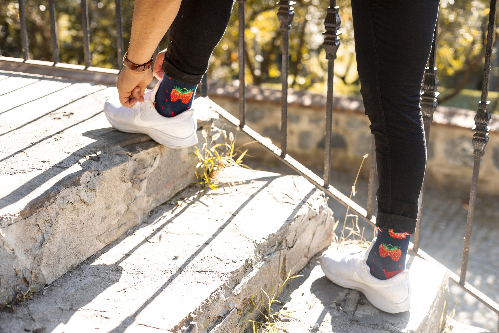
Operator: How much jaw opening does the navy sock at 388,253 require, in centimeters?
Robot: 9.2 cm, roughly.
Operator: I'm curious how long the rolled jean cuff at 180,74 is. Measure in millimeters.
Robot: 117 mm.
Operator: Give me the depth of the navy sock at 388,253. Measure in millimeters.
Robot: Maybe 1783 mm.
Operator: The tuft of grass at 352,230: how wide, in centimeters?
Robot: Around 10.5 cm, I'd say.
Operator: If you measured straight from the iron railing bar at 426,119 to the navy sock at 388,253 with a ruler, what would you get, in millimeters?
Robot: Approximately 415 mm.
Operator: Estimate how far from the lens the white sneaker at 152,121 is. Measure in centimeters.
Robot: 188.5 cm.
